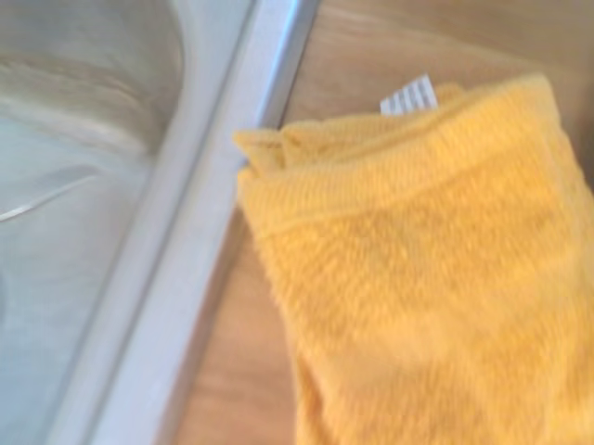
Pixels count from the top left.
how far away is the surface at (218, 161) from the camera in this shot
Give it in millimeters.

227 mm.

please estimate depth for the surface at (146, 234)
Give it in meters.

0.218 m.

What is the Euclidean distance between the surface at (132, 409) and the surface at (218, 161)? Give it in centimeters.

9.9 cm.

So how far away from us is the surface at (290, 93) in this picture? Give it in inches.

9.6 in.

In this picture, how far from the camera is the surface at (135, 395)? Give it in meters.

0.200 m.

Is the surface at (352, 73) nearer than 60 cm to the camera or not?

Yes.

